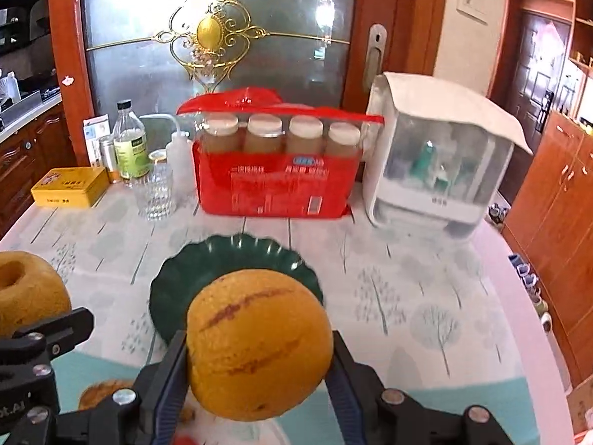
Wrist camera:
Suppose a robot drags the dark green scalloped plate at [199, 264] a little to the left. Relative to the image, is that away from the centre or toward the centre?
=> Away from the centre
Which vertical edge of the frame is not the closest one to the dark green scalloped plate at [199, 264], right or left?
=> Right
